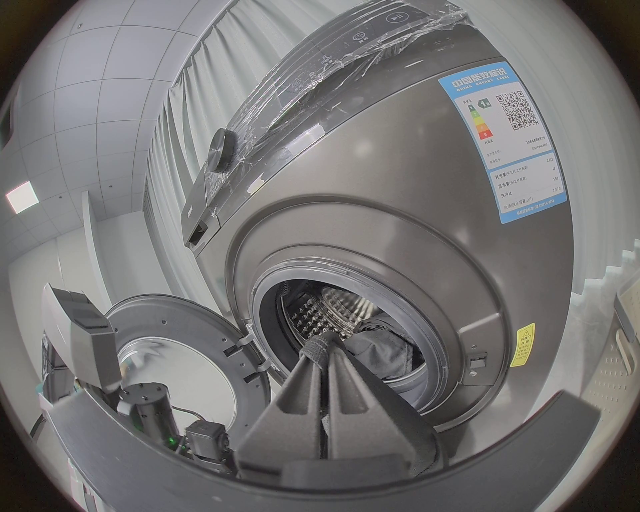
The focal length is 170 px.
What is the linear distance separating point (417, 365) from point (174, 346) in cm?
48.3

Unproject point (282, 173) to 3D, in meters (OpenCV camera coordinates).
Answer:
(-0.037, -0.080, 0.159)

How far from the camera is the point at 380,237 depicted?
0.462 feet

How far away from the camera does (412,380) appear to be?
239 mm

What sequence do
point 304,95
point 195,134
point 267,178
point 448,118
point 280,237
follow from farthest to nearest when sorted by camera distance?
point 195,134 > point 280,237 > point 267,178 > point 304,95 > point 448,118

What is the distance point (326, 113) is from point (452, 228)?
0.133m

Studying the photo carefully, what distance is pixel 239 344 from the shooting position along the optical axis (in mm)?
316

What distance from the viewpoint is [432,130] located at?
8.8 centimetres

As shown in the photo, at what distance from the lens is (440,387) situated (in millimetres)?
149

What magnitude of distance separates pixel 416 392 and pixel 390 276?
0.220m

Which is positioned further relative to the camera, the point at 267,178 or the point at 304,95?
the point at 267,178

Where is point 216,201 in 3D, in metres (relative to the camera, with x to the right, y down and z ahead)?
(-0.156, -0.079, 0.228)

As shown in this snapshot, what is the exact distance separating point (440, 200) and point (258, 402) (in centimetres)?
48.3

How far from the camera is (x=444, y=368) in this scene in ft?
0.460

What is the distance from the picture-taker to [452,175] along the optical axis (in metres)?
0.093

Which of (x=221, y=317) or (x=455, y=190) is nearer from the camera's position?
(x=455, y=190)

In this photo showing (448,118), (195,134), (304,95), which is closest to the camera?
(448,118)

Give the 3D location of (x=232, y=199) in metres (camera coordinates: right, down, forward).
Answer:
(-0.118, -0.074, 0.212)

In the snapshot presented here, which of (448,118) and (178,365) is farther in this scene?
(178,365)

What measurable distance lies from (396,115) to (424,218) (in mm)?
78

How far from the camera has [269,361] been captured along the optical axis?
13.69 inches

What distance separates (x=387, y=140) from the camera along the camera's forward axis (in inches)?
4.19

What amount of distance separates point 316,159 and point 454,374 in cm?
26.5
